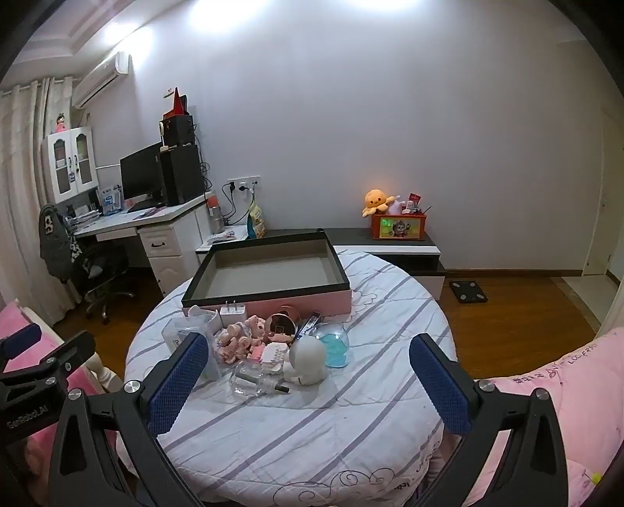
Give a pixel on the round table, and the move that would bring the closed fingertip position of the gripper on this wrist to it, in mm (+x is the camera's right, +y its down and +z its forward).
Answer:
(312, 429), offset (5, 138, 88)

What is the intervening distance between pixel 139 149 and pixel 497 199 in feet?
9.354

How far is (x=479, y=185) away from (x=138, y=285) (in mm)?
2980

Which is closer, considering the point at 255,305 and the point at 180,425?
the point at 180,425

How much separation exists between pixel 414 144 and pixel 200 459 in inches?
65.68

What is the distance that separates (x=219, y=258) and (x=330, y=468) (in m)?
0.506

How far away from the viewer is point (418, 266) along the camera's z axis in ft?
4.184

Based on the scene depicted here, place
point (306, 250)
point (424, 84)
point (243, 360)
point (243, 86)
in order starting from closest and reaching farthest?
point (243, 360)
point (306, 250)
point (424, 84)
point (243, 86)

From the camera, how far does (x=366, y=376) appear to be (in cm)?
27.4

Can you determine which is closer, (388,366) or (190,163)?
(388,366)

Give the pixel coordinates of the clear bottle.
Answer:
(254, 380)

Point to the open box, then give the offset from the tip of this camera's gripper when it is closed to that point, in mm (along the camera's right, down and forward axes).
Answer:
[269,269], offset (-84, -31, 403)

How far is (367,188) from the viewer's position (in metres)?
1.456

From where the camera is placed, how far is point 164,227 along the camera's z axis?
46.03 inches

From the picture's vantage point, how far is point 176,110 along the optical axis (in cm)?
109.2

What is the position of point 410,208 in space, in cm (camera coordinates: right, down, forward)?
(64.9, -37.4, 139.0)

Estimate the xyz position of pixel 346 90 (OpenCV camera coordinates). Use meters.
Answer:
(0.238, -1.080, 1.168)

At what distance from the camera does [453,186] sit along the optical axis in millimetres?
1345

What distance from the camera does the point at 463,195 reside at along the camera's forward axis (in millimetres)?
1357

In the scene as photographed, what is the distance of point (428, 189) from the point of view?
138.9 cm
